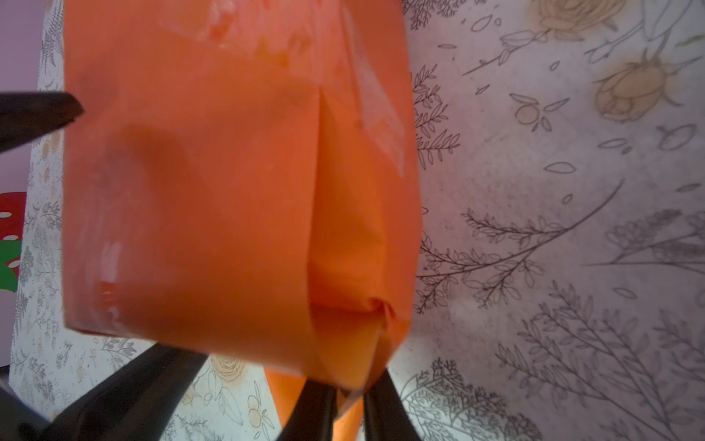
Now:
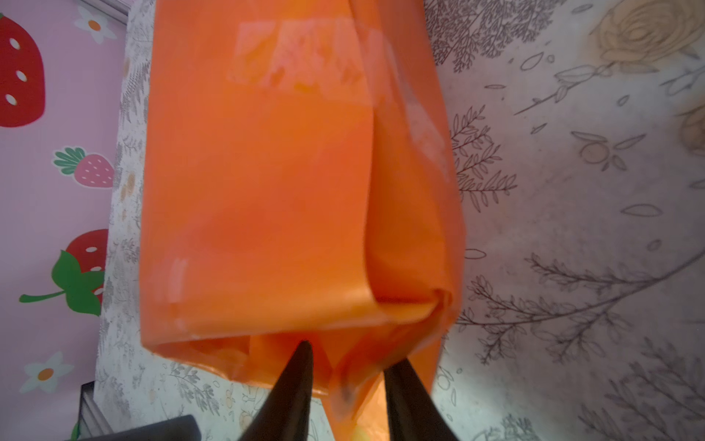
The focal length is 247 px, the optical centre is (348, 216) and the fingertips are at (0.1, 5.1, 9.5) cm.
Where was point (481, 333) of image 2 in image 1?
[418, 285]
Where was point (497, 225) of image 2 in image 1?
[440, 183]
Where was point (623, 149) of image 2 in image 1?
[550, 111]
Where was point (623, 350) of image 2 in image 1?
[535, 293]
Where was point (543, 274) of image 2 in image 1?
[476, 227]
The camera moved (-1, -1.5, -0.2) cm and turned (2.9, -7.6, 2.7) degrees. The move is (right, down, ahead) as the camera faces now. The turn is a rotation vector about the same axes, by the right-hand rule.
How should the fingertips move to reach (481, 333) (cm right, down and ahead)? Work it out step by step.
Same point in image 1: (418, 285)
Lens distortion: small, but non-square pixels can throw off triangulation
Estimated depth ≈ 11.1 cm
Right of the camera ≈ 6.0 cm
Down from the camera ≈ 4.9 cm
From the fingertips = (right, down, depth) − fingertips = (6.0, 4.9, 11.1) − (0.1, 5.1, 9.5) = (5.9, -0.2, 1.6) cm
Between the fingers? no
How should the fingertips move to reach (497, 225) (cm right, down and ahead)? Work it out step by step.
Same point in image 1: (440, 183)
Lens distortion: small
Without the rotation = (440, 183) rotated by (-2.9, 7.6, -2.7) degrees = (477, 189)
Parallax in y = 189 − 225 = -36 px
Pixels from centre = 189 − 216 = -27 px
Depth = (focal length × move down − pixels from centre × move ahead) ÷ parallax = (247 × (-1.5) − (-27) × (-0.2)) ÷ (-36) = (-370.5 − 5.4) ÷ (-36) = -375.9 ÷ (-36) = 10.4 cm
Right of the camera = (x − centre x) × depth ÷ focal length = (497 − 348) × 10.4 ÷ 247 = 6.3 cm
Down from the camera = (y − centre y) × depth ÷ focal length = (225 − 216) × 10.4 ÷ 247 = 0.4 cm
From the fingertips = (right, down, depth) − fingertips = (6.3, 0.4, 10.4) − (0.1, 5.1, 9.5) = (6.2, -4.7, 0.9) cm
Between the fingers? no
